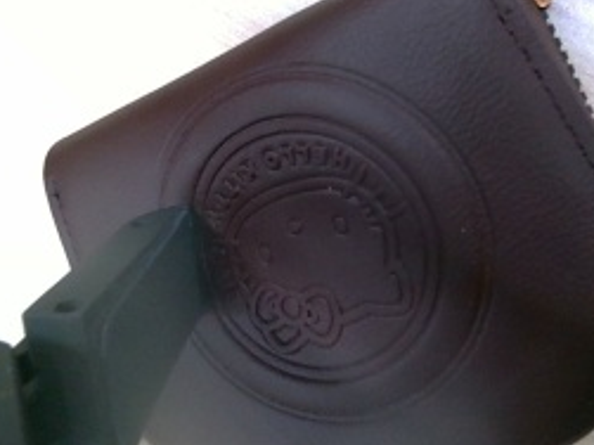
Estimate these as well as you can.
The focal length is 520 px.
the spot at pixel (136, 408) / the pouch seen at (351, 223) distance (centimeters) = 4.1
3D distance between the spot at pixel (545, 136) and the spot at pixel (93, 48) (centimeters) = 10.8
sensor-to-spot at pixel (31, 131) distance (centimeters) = 14.4
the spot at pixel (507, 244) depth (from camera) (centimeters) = 7.7
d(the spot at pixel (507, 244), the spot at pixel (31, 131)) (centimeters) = 12.6
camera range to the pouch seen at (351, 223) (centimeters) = 8.6
